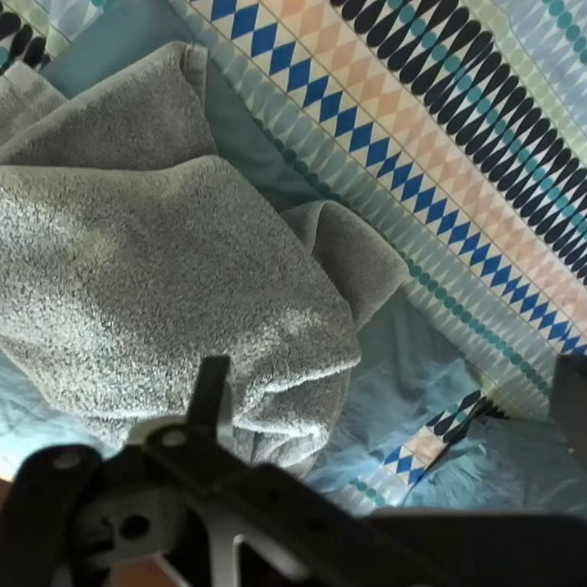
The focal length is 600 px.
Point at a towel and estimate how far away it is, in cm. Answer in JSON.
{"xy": [127, 262], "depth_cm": 46.5}
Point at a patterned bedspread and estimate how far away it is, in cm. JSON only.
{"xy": [476, 115], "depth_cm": 68.0}
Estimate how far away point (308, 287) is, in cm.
52.1
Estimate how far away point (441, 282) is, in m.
0.78
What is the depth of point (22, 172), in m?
0.44
